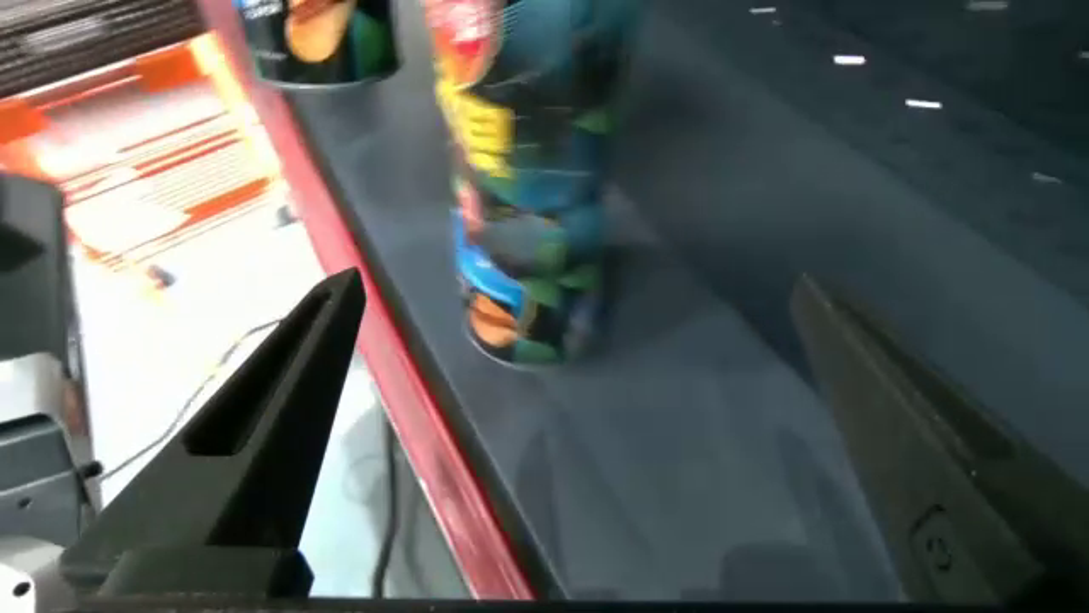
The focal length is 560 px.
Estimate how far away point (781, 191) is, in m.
0.332
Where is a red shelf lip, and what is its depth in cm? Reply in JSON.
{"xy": [478, 542], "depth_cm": 23.2}
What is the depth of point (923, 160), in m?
0.327
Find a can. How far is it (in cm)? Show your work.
Pixel: (319, 41)
Opposite edges: (247, 43), (393, 43)
Span in pixels = 393 - 247 = 146 px
Actual span: about 6.4 cm
Distance from the camera = focal length * actual span / span in pixels = 560 * 6.4 / 146 = 24.5 cm
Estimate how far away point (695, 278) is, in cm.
30.0
